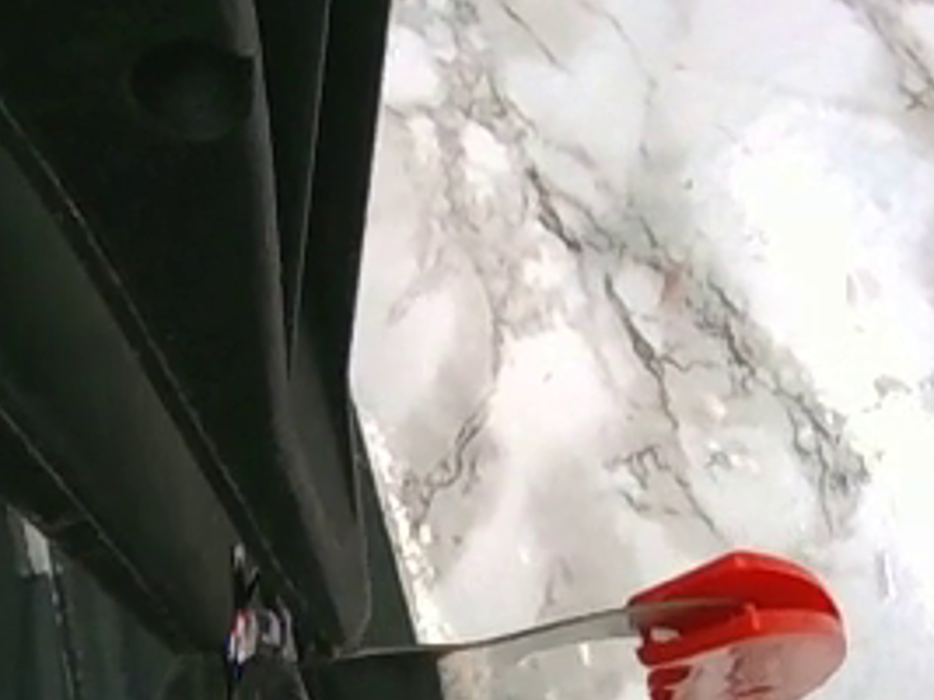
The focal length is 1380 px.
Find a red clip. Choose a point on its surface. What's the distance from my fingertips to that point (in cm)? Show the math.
Where the fingertips would meet: pixel (240, 686), depth ≈ 14.9 cm
Red clip: pixel (743, 638), depth ≈ 17.6 cm
Ahead = object depth - fingertip depth = 17.6 - 14.9 = 2.7 cm
Right of the fingertips ≈ 6.4 cm
Down from the fingertips ≈ -0.2 cm
Total distance = √(ahead² + right² + down²) = √(2.7² + 6.4² + (-0.2)²) = 6.9 cm
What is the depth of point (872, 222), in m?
0.345
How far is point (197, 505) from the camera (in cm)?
14.3
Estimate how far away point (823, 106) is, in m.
0.358
